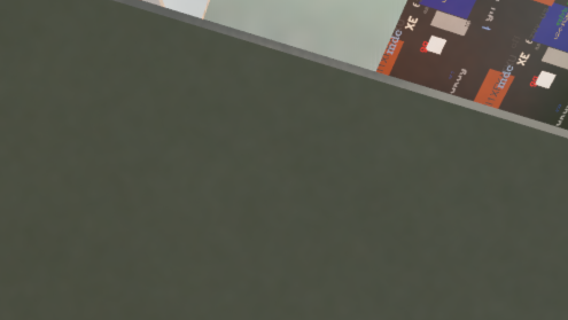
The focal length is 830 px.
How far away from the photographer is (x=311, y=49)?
2.517ft

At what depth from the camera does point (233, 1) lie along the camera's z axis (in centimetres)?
72.8

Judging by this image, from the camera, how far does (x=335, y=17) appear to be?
758 mm

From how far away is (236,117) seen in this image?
550mm

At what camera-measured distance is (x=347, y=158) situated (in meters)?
0.57

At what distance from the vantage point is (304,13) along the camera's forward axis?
749 mm

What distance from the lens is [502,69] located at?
1.72 meters

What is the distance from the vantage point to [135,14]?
510 mm
